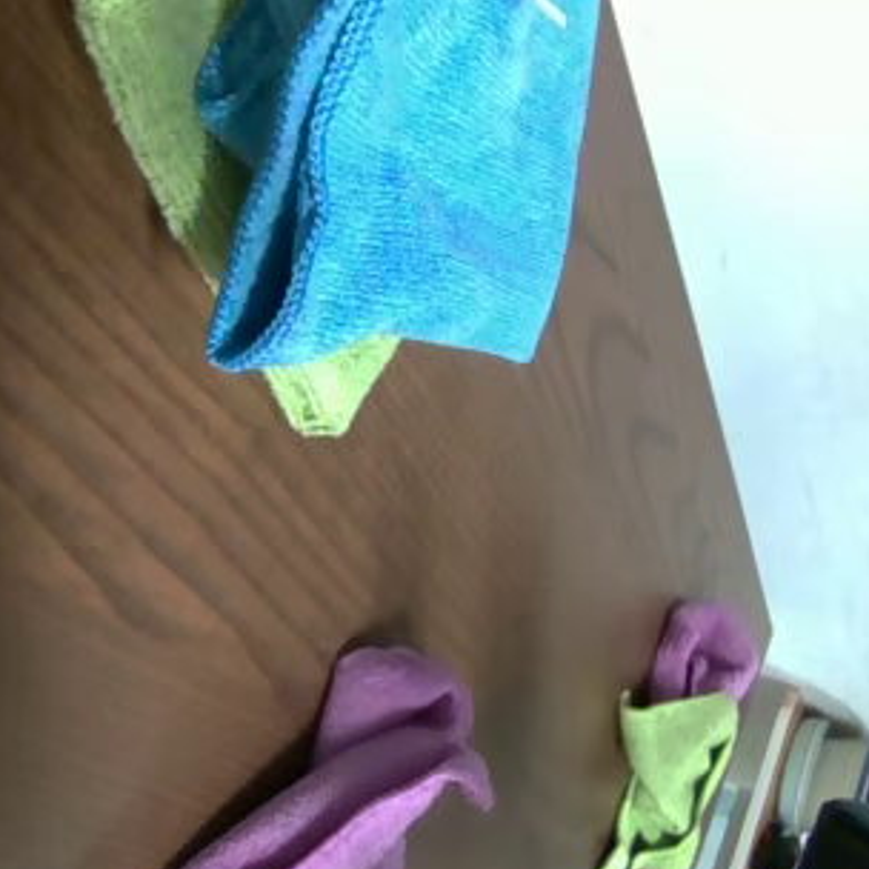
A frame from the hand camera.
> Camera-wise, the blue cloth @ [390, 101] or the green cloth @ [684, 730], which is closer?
The blue cloth
